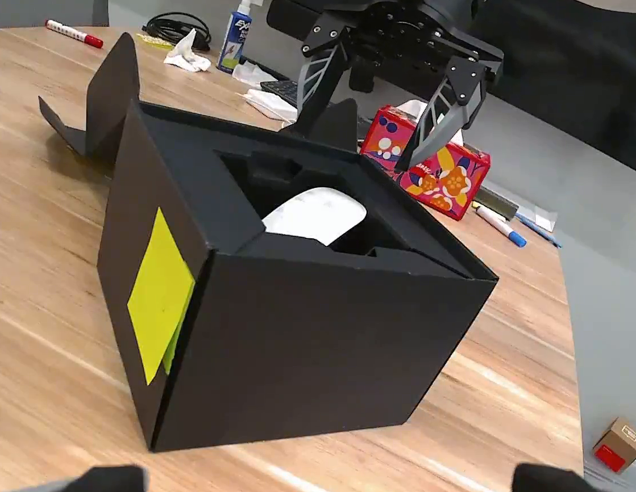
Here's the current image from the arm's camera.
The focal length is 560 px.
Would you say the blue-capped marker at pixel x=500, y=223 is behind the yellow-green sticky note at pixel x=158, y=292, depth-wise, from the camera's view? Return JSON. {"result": true}
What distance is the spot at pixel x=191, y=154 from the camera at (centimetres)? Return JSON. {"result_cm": 39.8}
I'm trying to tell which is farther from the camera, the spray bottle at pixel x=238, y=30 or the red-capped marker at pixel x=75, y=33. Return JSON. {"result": "spray bottle"}
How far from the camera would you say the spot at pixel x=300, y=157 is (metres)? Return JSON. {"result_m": 0.491}
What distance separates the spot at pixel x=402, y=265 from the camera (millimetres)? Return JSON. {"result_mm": 370}
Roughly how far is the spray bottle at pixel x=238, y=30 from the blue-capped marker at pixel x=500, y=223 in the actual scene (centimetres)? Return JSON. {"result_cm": 75.2}
